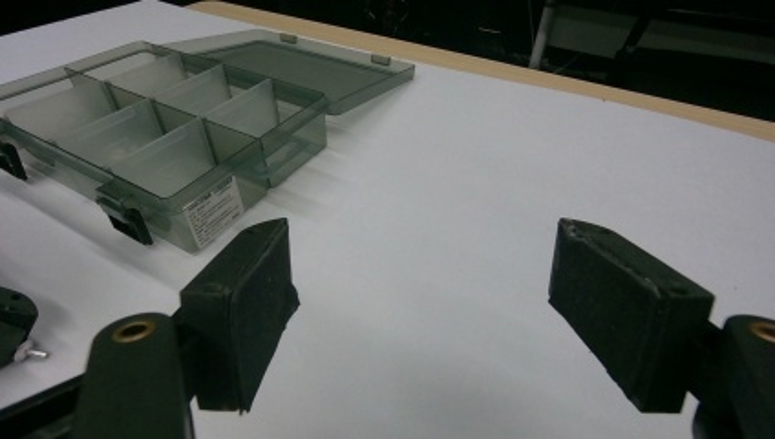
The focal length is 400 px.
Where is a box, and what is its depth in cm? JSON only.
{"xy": [227, 136], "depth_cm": 23.9}
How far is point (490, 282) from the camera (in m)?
0.207
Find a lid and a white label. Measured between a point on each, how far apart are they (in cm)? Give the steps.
Lid: at (351, 75), depth ≈ 37.6 cm
White label: at (214, 211), depth ≈ 21.4 cm
Difference across the image ≈ 14.4 cm
Depth difference = 37.6 − 21.4 = 16.2 cm
Distance = √(difference across the image² + depth difference²) = √(14.4² + 16.2²) = 21.7 cm
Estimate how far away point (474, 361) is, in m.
0.176
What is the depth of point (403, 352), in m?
0.178
